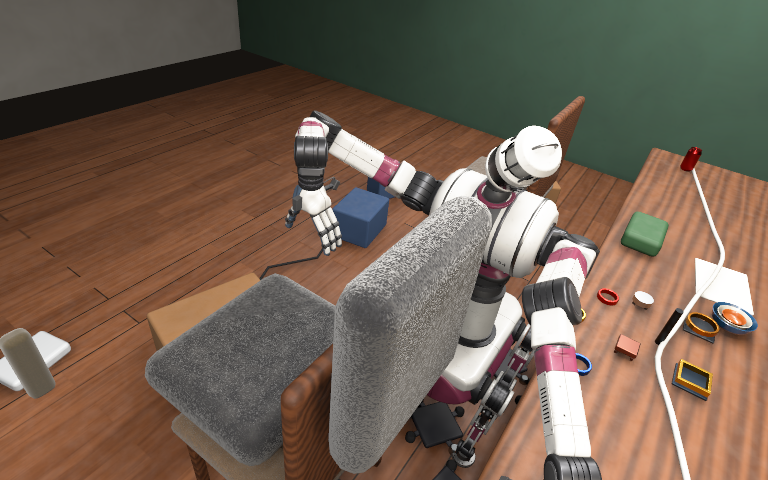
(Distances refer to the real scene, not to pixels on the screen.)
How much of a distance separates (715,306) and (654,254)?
0.295 meters

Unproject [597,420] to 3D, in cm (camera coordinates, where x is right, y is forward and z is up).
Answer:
(54.9, 120.2, -46.5)

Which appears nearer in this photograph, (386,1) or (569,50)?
(569,50)

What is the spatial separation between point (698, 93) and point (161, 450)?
4.101 metres

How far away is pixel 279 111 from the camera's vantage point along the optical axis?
453.5 cm

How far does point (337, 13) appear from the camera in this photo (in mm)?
4955

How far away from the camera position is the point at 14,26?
398.8 centimetres

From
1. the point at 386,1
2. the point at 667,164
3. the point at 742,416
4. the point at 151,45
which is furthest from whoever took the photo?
the point at 151,45

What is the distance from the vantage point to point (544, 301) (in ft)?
2.985

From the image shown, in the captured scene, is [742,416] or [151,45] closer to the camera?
[742,416]

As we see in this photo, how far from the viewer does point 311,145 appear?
103.4 cm

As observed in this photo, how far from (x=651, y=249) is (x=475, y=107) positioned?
307.1 cm

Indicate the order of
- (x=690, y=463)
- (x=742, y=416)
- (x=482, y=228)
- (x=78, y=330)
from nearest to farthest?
(x=482, y=228), (x=690, y=463), (x=742, y=416), (x=78, y=330)

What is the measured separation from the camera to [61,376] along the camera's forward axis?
2.021m

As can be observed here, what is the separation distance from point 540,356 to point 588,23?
3.675 metres

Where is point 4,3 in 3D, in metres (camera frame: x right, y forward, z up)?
(-3.146, 3.871, 1.961)

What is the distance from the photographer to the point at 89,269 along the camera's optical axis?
8.392ft

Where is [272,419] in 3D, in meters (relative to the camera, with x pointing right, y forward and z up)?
(-0.289, 1.209, -0.465)

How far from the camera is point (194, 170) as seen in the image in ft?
11.481

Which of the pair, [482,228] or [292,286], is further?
[292,286]

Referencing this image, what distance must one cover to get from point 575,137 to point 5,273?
420.6 centimetres

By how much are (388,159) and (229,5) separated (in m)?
5.310

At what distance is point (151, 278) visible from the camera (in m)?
2.549
